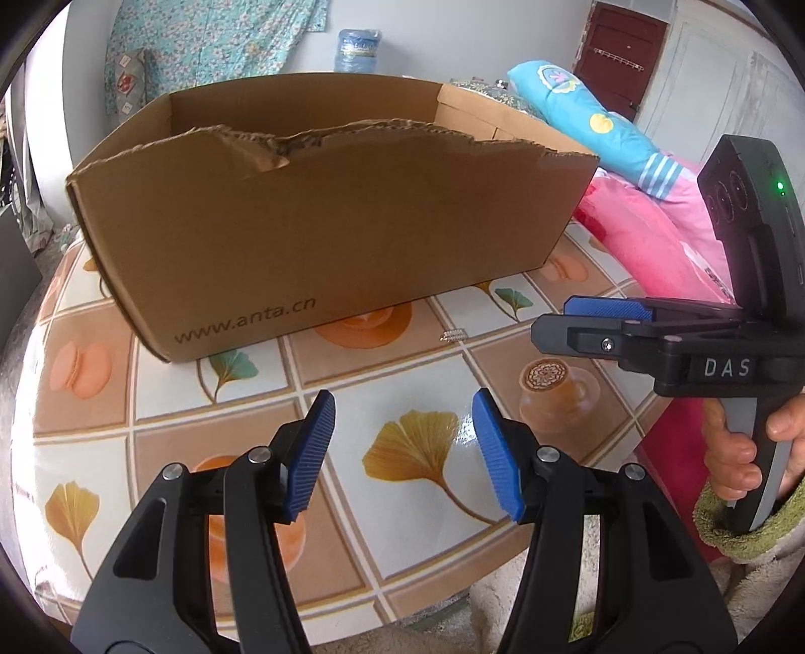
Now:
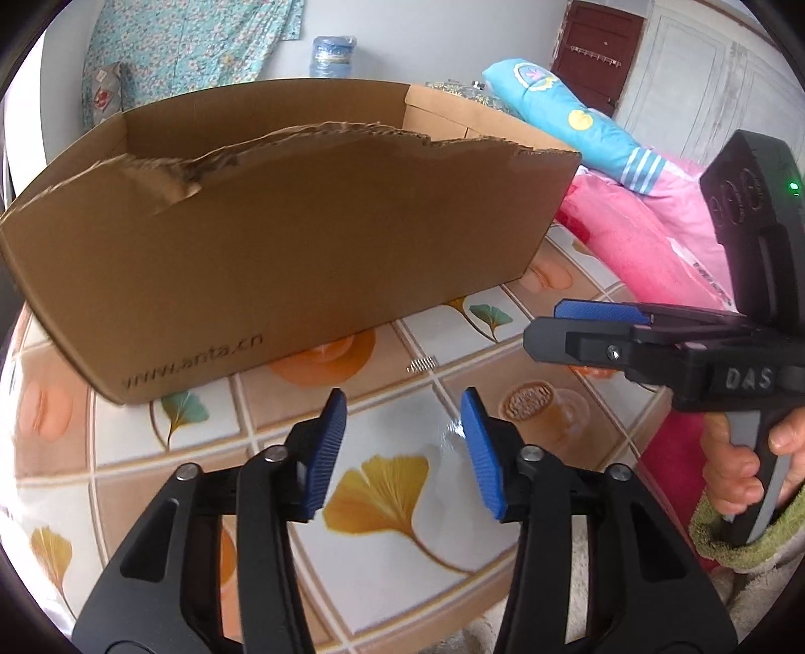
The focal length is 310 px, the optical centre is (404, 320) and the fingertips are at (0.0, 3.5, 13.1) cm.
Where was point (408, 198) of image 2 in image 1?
[452, 188]
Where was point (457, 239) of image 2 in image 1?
[489, 227]
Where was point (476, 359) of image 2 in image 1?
[501, 334]
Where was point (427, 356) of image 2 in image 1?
[457, 328]
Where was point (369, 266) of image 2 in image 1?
[414, 245]
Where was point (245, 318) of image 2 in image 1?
[301, 283]
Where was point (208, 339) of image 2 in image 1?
[265, 301]
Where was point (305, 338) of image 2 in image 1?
[351, 306]
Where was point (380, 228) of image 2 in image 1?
[427, 212]
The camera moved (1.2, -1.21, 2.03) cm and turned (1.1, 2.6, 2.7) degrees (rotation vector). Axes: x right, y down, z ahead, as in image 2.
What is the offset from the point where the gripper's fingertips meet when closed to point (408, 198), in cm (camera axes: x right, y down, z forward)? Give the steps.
Same point in image 1: (452, 188)
Lens distortion: too large to triangulate
Estimated depth: about 11.7 cm
Right of the camera: about 0.1 cm
Down from the camera: about -4.9 cm
Offset = (right, down, depth) - fingertips = (0.1, -4.9, 11.7) - (0.0, 3.5, 13.1) = (0.1, -8.4, -1.4) cm
Between the fingers? no
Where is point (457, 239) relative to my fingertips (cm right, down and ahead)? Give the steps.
Same point in image 1: (489, 227)
Lens distortion: too large to triangulate
Estimated depth: about 15.6 cm
Right of the camera: about 2.8 cm
Down from the camera: about -4.2 cm
Offset = (right, down, depth) - fingertips = (2.8, -4.2, 15.6) - (0.0, 3.5, 13.1) = (2.8, -7.7, 2.5) cm
Between the fingers? no
